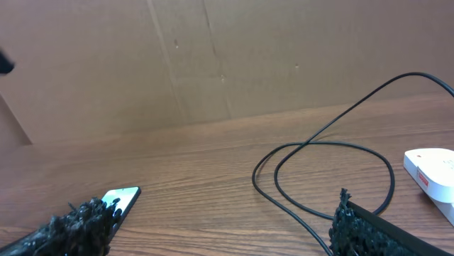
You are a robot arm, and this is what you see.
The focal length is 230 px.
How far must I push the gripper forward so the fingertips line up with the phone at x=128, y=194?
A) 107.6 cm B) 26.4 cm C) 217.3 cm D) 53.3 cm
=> B)
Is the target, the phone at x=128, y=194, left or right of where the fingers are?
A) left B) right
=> A)
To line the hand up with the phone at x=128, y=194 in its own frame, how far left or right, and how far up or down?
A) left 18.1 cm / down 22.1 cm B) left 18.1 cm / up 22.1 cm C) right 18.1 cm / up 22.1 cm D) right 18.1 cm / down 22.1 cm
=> A)
